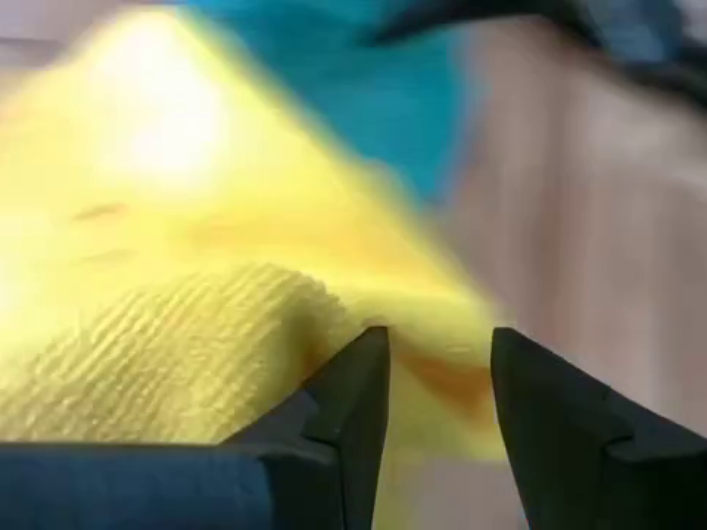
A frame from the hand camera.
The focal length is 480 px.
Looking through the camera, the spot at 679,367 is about 32 centimeters away.
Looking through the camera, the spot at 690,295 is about 34 centimeters away.
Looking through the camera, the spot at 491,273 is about 29 centimeters away.
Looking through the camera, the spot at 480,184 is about 30 centimeters away.
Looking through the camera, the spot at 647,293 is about 33 centimeters away.
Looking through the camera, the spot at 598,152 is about 35 centimeters away.
